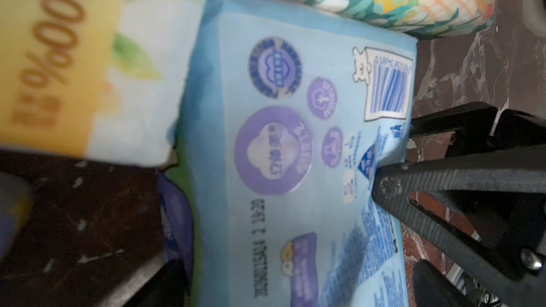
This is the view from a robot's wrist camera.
Tell me how the hand must move, in its own frame, to be at the blue-green tissue pack. No need to be exact. Reply in plain English. 2 mm left, 58 mm up and 8 mm forward from the fingertips.
